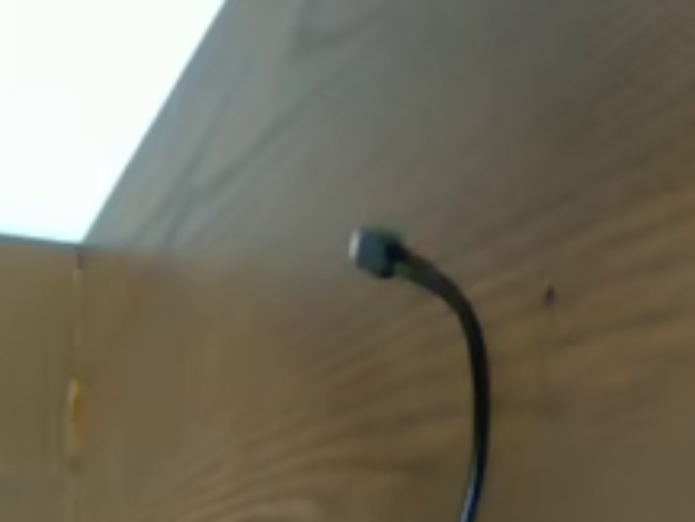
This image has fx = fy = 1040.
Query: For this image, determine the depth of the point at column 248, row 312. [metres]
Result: approx. 0.583 metres
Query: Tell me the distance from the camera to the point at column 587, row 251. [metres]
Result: approx. 0.325 metres
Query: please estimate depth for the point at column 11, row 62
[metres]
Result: approx. 0.742 metres
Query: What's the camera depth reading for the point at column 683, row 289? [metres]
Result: approx. 0.285 metres
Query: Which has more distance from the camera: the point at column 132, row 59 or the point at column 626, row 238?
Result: the point at column 132, row 59
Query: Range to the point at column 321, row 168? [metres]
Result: approx. 0.517 metres
